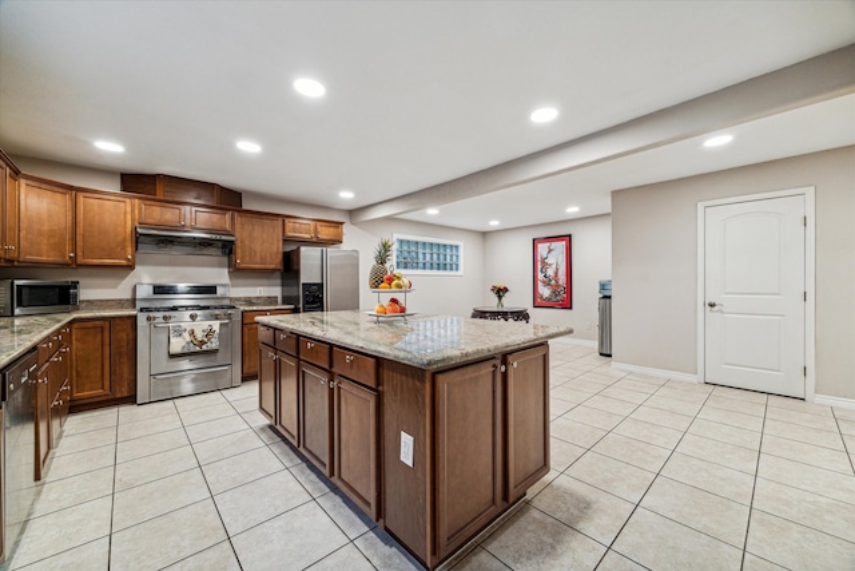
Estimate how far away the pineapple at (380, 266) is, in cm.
259.6
